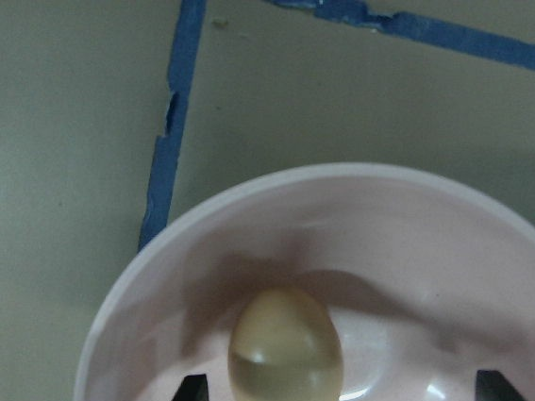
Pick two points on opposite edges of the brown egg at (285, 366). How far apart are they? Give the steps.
True size ≈ 4.1 cm
Edges: (228, 366), (342, 366)
Size in pixels = 342 - 228 = 114 px
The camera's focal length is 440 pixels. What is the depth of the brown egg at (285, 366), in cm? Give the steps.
Depth = focal length · true size / size in pixels = 440 · 4.1 / 114 = 15.8 cm
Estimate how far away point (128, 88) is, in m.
0.171
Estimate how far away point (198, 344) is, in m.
0.164
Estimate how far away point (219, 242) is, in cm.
13.9
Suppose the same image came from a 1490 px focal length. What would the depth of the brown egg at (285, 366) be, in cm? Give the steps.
Depth = focal length · true size / size in pixels = 1490 · 4.1 / 114 = 53.6 cm
